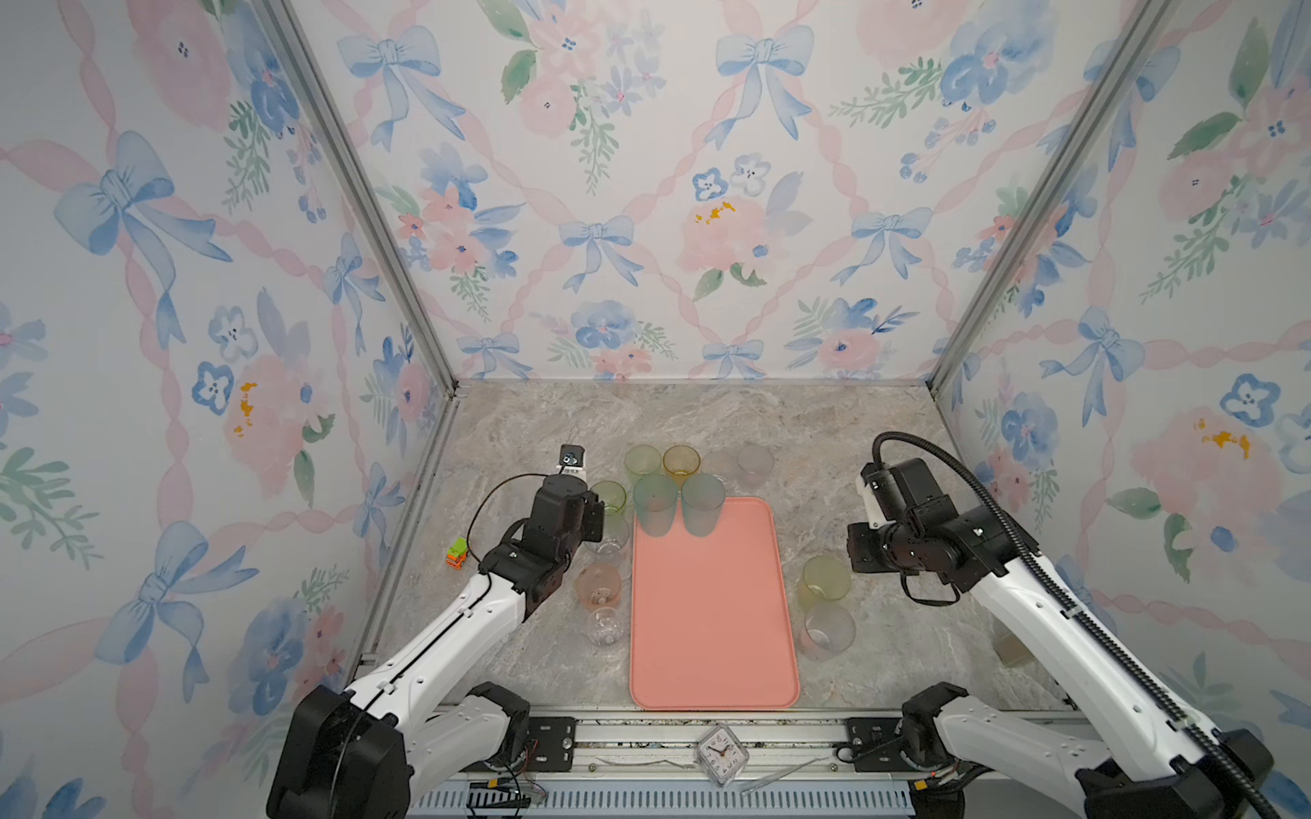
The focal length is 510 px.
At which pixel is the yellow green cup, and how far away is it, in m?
(817, 584), 0.911 m
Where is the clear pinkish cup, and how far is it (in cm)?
(827, 631), 86.1 cm
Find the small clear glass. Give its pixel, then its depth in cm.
(605, 628), 86.7 cm
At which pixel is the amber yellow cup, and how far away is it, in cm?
(683, 456), 102.7 cm
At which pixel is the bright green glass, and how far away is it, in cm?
(613, 492), 96.5 cm
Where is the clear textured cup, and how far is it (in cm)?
(757, 459), 100.9 cm
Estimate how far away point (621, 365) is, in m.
1.252
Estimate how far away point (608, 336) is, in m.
1.185
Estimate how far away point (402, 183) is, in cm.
91.8
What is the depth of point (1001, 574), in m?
0.480
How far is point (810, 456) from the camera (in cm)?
111.4
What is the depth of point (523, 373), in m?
1.273
